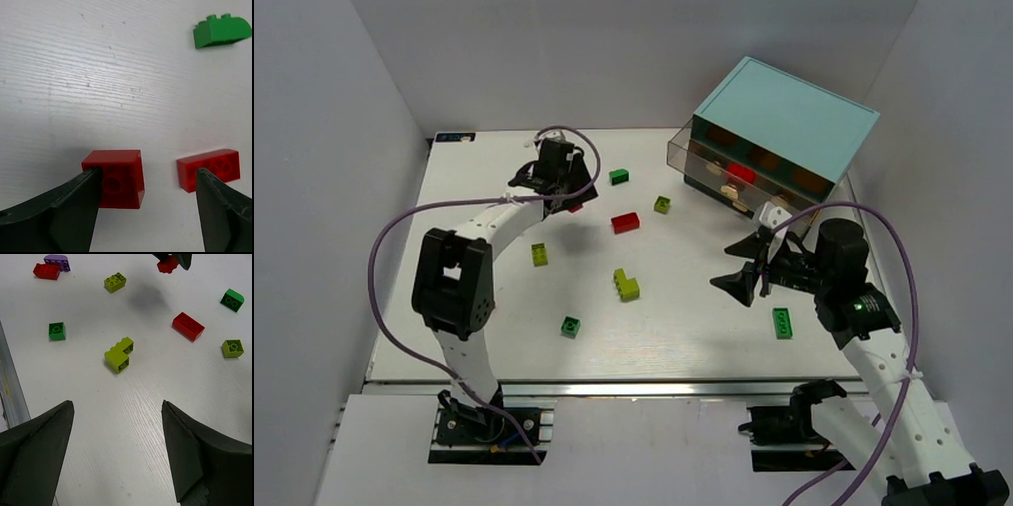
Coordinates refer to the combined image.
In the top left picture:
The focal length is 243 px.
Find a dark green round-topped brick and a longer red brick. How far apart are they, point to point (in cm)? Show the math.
Dark green round-topped brick: pixel (222, 31), depth ≈ 22.4 cm
Longer red brick: pixel (224, 166), depth ≈ 25.5 cm
Gap across the image ≈ 12.9 cm
Depth gap = 25.5 - 22.4 = 3.1 cm
Total distance = √(gap across the image² + depth gap²) = √(12.9² + 3.1²) = 13.3 cm
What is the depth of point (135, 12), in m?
0.23
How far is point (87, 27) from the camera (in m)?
0.21
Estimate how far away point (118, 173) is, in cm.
14.9
